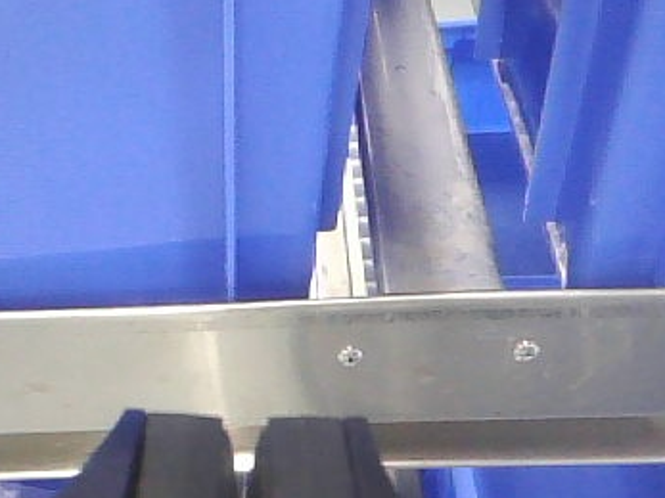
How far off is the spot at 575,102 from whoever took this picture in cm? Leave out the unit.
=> 28.5
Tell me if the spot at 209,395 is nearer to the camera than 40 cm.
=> Yes.
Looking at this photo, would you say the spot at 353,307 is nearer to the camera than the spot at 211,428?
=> No.
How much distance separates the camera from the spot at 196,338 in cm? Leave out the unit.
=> 29.4
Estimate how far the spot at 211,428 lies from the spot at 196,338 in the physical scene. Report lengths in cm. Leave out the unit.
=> 17.8
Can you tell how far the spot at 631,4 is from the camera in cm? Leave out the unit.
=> 24.9
